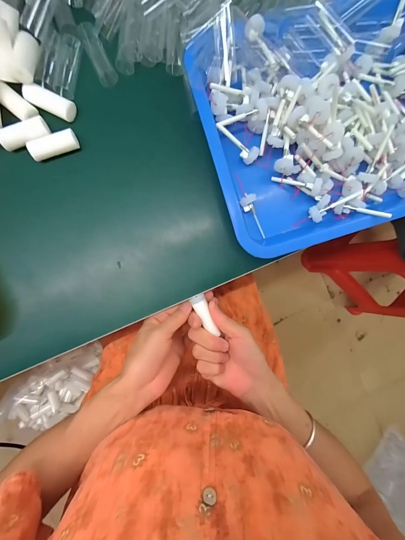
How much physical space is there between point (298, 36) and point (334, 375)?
1.224 m

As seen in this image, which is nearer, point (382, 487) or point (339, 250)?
point (339, 250)

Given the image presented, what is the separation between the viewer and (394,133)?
0.272 meters

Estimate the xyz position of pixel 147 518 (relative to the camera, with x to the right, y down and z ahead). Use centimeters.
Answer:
(-4.1, 18.4, 17.2)

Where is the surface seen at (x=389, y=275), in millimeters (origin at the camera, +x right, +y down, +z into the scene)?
(867, 27, 1081)

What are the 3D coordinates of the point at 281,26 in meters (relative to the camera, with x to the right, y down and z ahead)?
(0.090, -0.278, 0.266)

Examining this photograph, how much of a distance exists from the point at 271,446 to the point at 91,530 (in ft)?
0.522

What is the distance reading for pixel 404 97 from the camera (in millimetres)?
298

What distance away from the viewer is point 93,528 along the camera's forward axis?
172 mm

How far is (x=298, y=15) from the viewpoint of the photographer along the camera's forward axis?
26.0 centimetres

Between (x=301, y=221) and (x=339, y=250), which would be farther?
(x=339, y=250)

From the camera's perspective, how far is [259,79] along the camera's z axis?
27.4cm

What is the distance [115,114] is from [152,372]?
33.8 cm

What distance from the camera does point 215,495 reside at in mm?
186

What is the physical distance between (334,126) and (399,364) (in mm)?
1620

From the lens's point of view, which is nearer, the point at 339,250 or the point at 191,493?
the point at 191,493

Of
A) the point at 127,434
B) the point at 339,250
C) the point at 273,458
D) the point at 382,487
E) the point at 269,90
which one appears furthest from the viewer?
the point at 382,487

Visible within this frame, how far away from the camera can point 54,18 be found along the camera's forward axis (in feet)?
0.843

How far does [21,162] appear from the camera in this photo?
10.85 inches

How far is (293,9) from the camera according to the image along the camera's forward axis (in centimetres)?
25.9

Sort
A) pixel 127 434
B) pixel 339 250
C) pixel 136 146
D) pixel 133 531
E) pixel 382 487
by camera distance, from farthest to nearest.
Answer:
pixel 382 487
pixel 339 250
pixel 136 146
pixel 127 434
pixel 133 531

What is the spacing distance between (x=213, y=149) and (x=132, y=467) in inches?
12.59

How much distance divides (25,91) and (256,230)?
300mm
